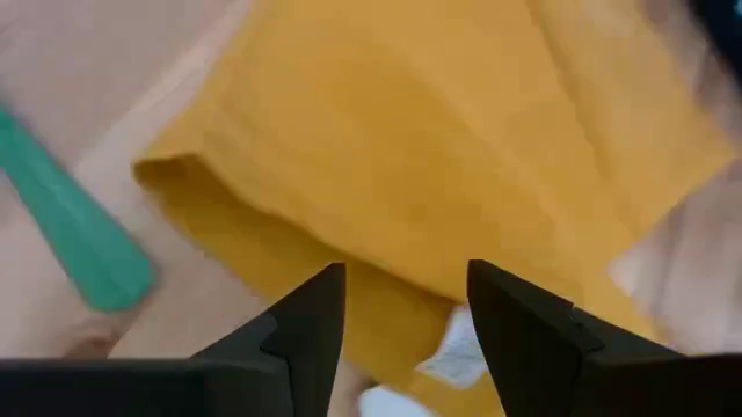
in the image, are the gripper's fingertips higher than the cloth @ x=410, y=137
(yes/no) No
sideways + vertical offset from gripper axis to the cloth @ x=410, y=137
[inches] 0.2 inches to the right, 1.2 inches up
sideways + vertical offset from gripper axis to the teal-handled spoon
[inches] 3.7 inches to the left, 0.1 inches up
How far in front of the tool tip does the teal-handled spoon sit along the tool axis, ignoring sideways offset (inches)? 0.3 inches
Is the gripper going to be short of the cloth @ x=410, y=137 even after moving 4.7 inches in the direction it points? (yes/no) No
